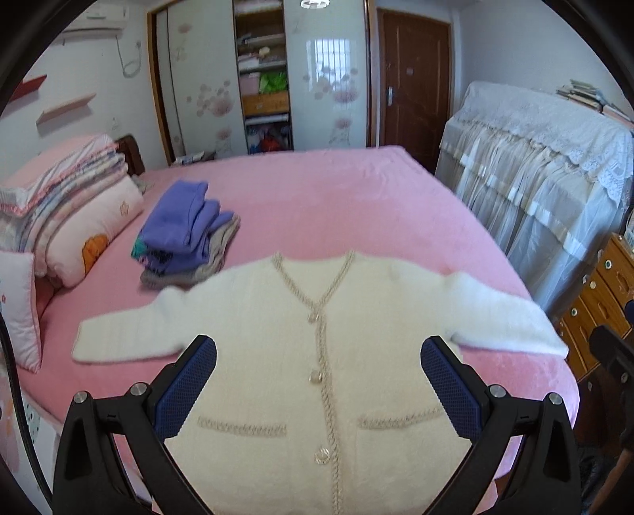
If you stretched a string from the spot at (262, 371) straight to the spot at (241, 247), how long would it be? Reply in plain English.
distance from the spot at (262, 371) to the spot at (241, 247) is roughly 41 cm
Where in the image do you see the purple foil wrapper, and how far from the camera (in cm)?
I can't tell, because I don't see any purple foil wrapper.
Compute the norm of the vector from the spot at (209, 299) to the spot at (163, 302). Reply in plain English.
distance from the spot at (209, 299) to the spot at (163, 302) is roughly 12 cm
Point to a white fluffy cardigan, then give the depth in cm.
(277, 341), 44 cm
